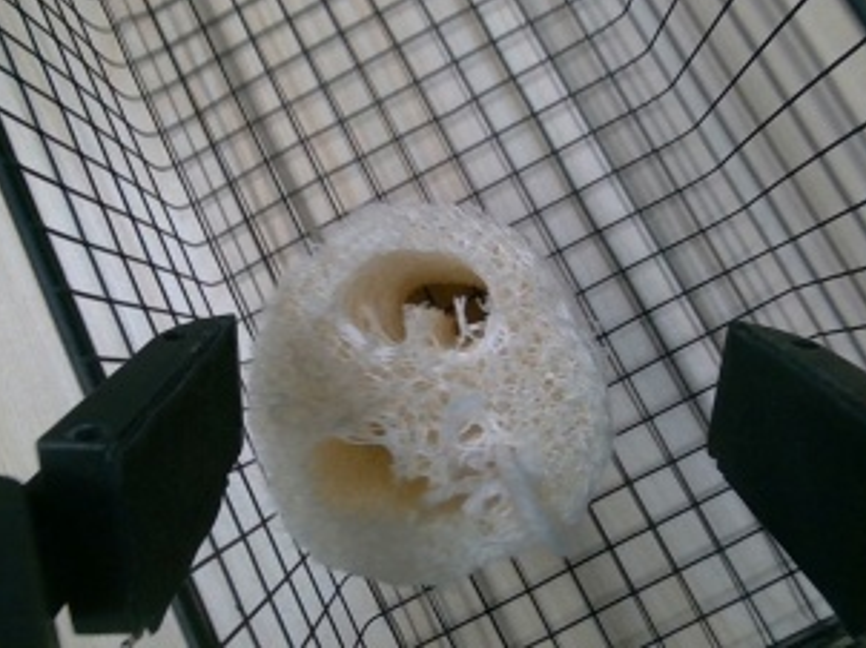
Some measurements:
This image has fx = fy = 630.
Ignore everything else; how wide is the pale loofah sponge at 431,422 in millimetres? -> Around 51 mm across.
what depth is the pale loofah sponge at 431,422 at
(Unit: millimetres) -> Approximately 97 mm.
